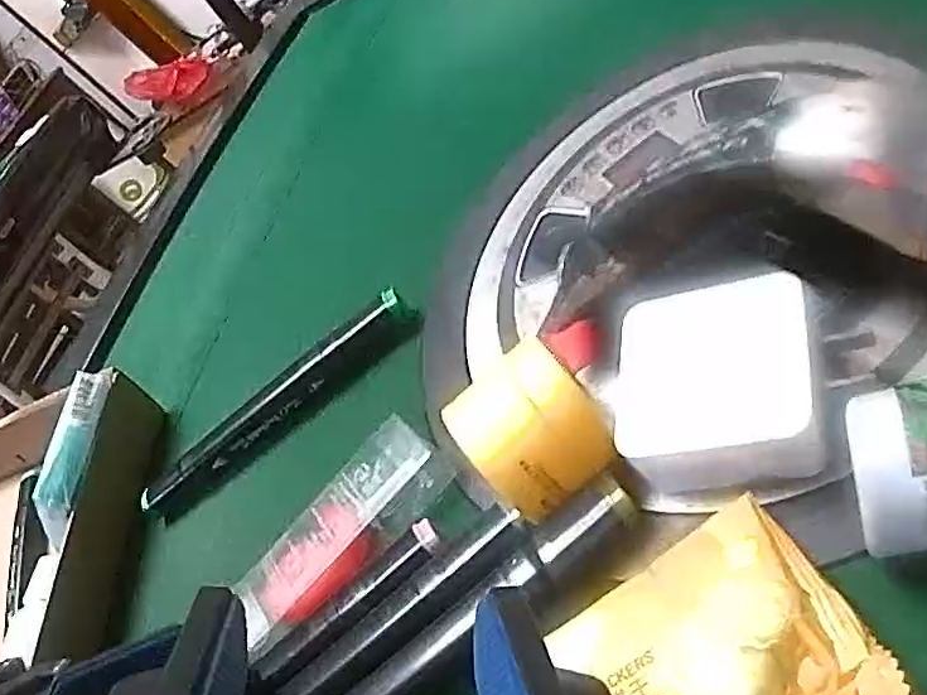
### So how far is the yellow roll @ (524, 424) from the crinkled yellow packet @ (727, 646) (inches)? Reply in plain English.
I get 2.9 inches.

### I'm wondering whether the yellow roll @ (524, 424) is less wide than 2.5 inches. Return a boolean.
True

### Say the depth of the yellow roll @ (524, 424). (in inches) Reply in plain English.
Its depth is about 7.1 inches.

